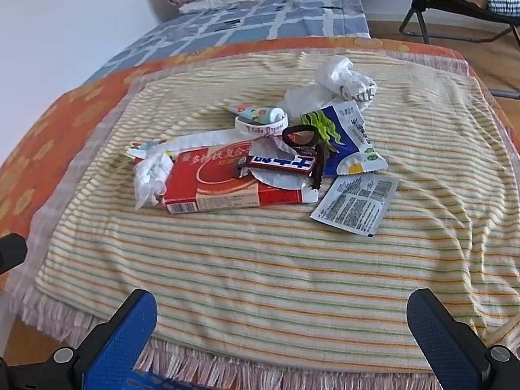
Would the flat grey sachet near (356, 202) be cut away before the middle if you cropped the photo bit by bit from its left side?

no

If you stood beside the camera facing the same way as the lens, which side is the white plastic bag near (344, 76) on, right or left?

right

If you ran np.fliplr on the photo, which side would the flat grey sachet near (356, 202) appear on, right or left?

left

